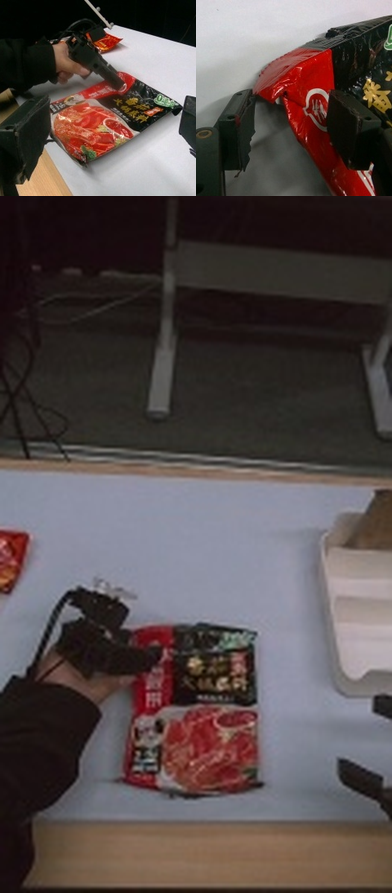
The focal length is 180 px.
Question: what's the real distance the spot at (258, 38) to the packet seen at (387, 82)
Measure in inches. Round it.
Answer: 4 inches

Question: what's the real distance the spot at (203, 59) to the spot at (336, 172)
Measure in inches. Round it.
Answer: 4 inches

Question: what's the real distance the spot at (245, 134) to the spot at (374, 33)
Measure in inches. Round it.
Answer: 4 inches

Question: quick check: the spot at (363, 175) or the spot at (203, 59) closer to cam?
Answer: the spot at (363, 175)

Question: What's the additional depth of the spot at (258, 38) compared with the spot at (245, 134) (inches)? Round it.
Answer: 2 inches

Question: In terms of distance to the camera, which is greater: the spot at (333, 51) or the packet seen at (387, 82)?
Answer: the packet seen at (387, 82)

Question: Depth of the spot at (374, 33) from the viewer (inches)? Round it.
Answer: 4 inches

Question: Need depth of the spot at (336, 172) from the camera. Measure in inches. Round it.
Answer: 4 inches

